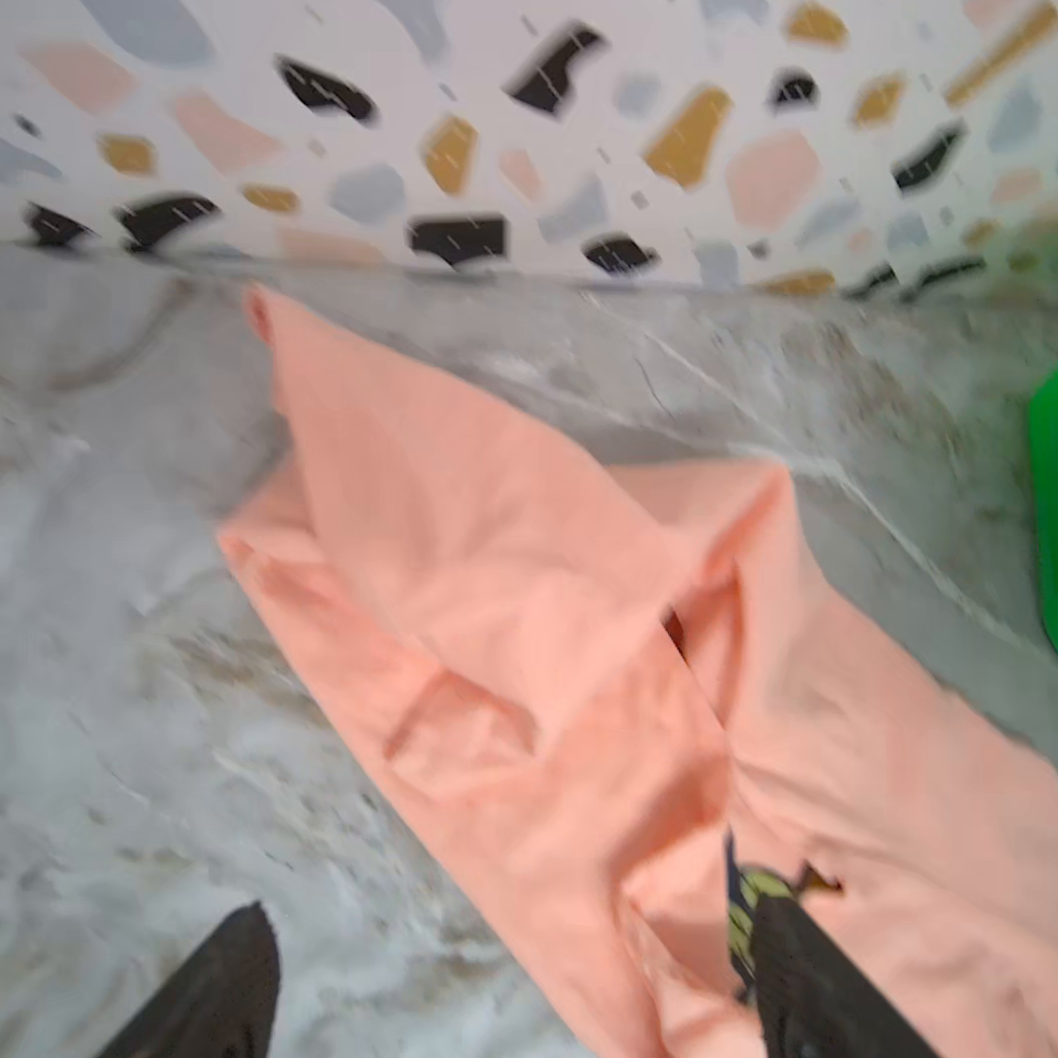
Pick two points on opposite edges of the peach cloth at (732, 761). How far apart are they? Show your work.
Real span ~ 24.0 cm
Opposite edges: (531, 974), (867, 620)
Span in pixels = sqrt((867 - 531)**2 + (974 - 620)**2) = 488 px
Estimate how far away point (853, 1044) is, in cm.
6.6
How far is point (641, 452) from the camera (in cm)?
36.6
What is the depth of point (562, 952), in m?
0.277
